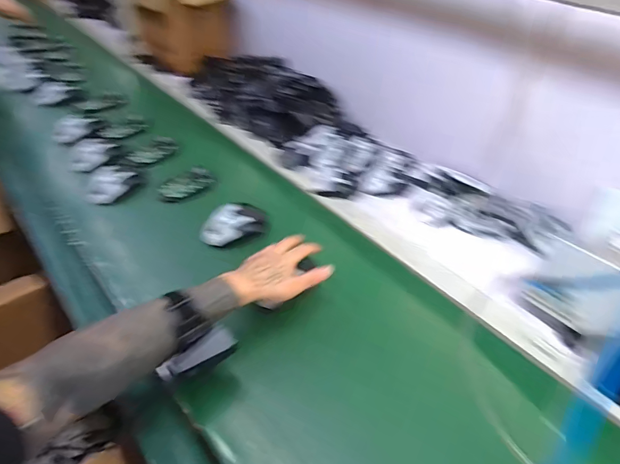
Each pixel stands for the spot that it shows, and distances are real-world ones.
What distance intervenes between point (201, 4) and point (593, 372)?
50.20 inches

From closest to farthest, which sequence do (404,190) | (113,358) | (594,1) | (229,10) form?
(113,358) < (594,1) < (404,190) < (229,10)

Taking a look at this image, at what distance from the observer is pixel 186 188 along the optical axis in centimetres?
74.0

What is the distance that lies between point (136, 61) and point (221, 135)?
43.4 centimetres

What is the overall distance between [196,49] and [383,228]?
0.897 metres

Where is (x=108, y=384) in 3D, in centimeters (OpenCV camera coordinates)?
(-20.0, 15.1, 36.9)

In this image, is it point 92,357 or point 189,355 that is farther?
point 189,355

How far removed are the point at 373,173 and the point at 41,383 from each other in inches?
25.89

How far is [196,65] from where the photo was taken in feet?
3.898

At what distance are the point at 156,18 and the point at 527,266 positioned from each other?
1201 millimetres

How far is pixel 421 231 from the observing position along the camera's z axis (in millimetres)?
710

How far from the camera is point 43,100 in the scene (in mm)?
1035

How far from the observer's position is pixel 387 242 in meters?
0.673

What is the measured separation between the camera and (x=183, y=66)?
117.5 centimetres

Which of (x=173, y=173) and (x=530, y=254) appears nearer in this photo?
(x=530, y=254)

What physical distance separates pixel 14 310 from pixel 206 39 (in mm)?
927

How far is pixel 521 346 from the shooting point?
1.750ft

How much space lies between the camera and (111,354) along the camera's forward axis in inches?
14.21

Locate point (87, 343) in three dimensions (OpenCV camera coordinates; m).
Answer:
(-0.204, 0.102, 0.341)

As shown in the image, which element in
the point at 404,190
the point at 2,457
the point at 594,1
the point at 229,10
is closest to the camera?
the point at 2,457

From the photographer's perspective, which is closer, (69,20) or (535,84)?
(535,84)

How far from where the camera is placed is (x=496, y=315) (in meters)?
0.582

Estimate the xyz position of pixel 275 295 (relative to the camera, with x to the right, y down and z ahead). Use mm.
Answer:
(-46, 85, 497)
